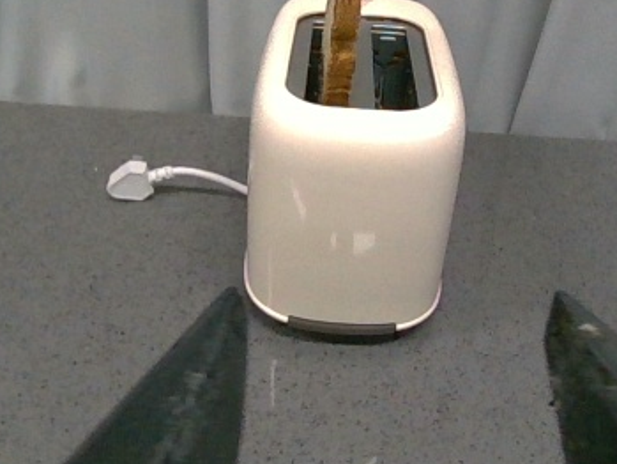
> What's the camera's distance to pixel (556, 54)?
64.8 centimeters.
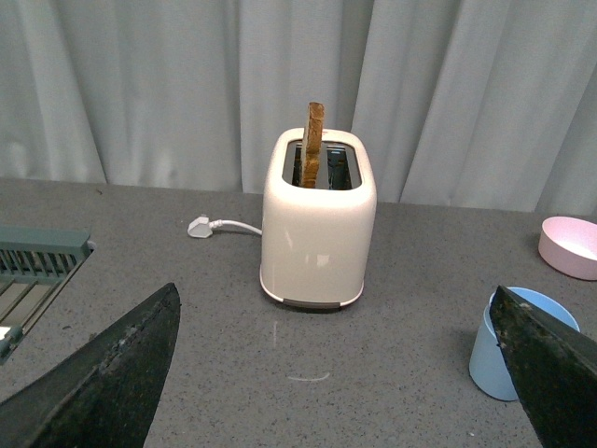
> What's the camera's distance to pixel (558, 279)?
55.6 centimeters.
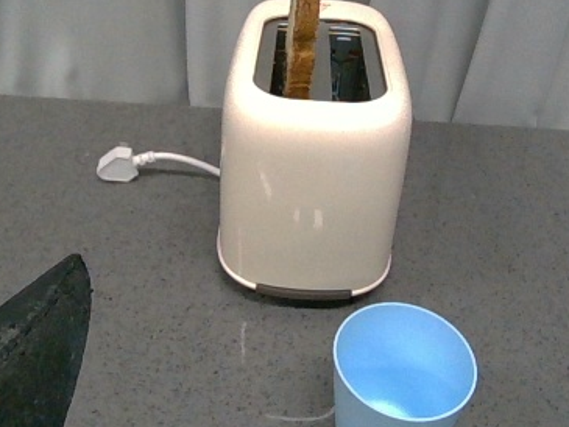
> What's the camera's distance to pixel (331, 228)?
43.1 centimeters.
